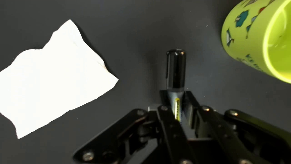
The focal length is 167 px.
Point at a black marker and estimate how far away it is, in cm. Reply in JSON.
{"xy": [176, 83], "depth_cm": 16.1}
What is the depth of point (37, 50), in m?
0.234
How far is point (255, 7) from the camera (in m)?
0.166
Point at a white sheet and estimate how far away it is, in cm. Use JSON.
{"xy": [54, 79], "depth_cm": 25.1}
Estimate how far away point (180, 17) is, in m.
0.220
